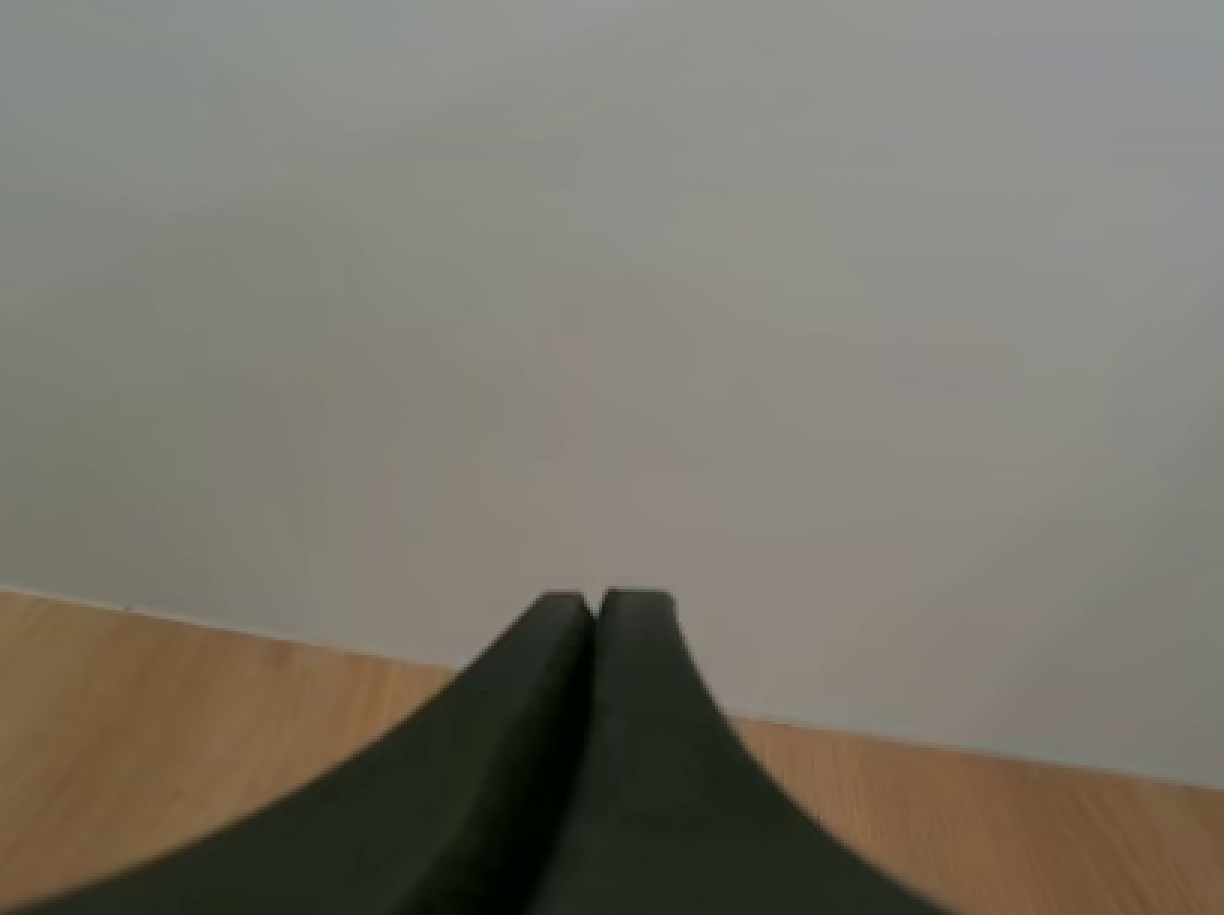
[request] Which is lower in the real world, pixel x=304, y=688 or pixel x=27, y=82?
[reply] pixel x=304, y=688
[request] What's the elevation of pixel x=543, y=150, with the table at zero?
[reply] 0.246 meters
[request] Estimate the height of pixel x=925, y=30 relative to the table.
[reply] 0.326 meters
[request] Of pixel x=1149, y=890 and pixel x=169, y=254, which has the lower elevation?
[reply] pixel x=1149, y=890
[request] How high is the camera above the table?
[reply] 0.343 meters
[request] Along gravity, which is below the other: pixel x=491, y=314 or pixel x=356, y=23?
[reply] pixel x=491, y=314
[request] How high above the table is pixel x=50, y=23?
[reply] 0.253 meters
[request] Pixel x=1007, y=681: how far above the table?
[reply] 0.041 meters
